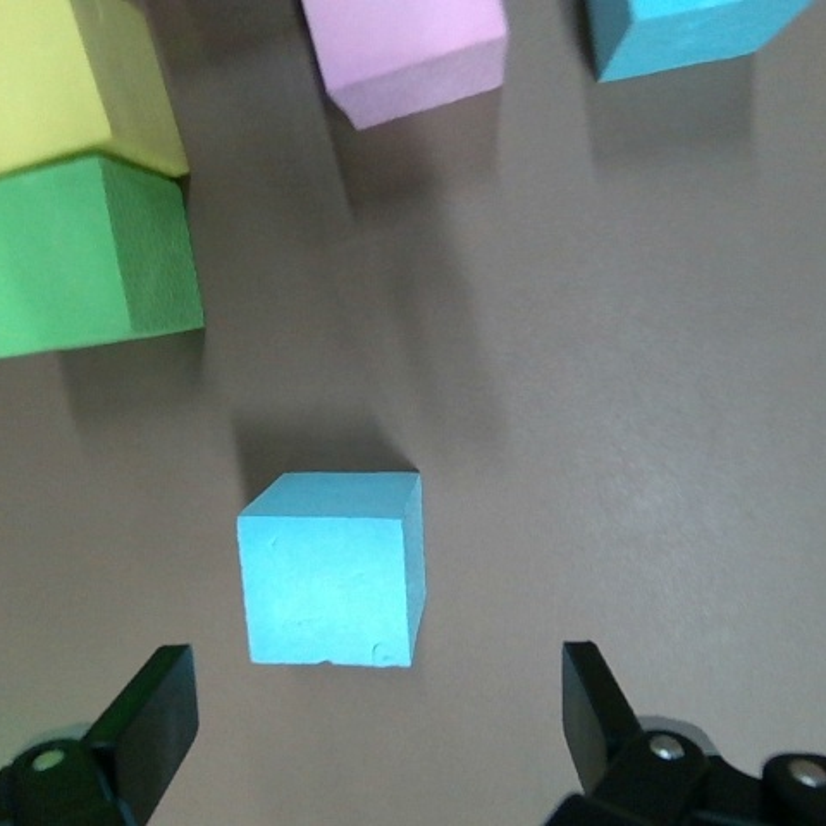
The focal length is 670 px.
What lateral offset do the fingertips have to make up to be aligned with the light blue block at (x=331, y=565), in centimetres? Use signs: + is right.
-2
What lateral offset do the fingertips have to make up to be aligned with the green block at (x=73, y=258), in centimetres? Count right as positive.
-11
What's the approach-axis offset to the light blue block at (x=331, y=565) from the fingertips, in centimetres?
8
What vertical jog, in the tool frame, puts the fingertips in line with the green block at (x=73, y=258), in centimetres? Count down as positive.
-11
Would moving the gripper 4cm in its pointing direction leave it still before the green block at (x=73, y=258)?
Yes
